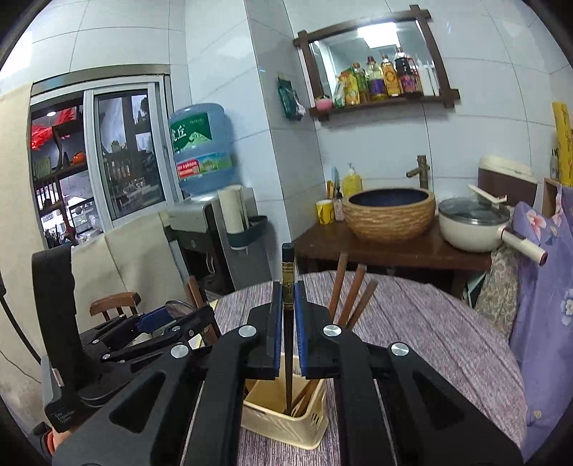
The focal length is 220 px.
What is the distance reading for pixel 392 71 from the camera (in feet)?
2.277

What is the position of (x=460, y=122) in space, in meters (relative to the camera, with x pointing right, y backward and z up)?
(0.786, -0.671, 0.493)

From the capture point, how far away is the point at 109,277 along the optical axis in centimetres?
70.8

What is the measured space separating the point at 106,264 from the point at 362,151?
1306mm

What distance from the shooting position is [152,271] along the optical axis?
88.4 cm

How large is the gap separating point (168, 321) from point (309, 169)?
0.988 metres

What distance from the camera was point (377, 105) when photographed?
0.831 meters

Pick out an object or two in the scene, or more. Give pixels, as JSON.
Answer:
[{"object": "black chopstick", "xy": [287, 265]}, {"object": "basket", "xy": [287, 427]}]

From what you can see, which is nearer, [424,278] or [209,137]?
[424,278]

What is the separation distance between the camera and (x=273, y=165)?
2.832ft

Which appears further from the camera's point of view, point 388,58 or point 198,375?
point 388,58

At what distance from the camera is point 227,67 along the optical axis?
78.3 cm

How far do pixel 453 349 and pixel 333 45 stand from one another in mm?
1326

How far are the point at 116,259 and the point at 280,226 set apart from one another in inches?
29.83

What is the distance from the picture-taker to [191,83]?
0.945m

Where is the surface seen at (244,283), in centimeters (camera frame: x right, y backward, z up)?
(-18.8, -95.0, -23.1)

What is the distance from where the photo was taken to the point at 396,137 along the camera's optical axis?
88.4 cm

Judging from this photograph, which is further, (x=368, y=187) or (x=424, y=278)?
(x=368, y=187)
